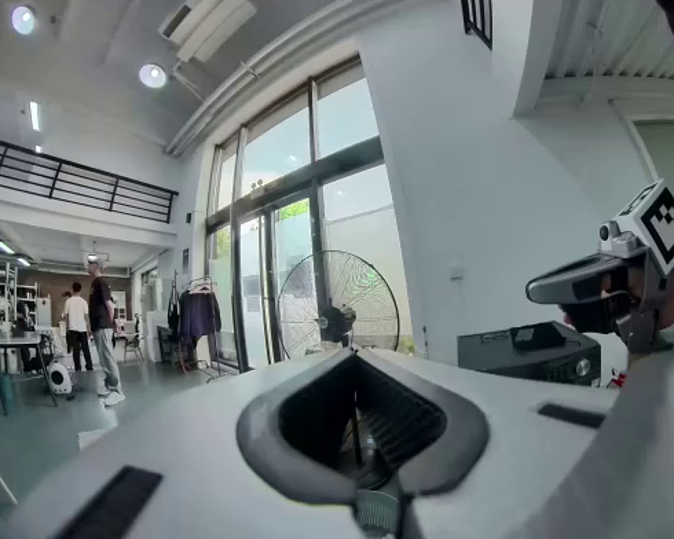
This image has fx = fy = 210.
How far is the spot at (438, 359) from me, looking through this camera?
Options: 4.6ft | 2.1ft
4.6ft
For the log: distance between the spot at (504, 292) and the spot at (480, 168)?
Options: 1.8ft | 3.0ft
3.0ft
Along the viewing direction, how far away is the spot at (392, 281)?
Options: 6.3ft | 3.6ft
6.3ft
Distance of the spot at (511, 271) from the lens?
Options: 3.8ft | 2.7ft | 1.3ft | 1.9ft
3.8ft
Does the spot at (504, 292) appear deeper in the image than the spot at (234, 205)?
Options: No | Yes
No
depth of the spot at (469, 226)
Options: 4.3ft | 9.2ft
4.3ft
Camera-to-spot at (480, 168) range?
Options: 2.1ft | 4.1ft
4.1ft
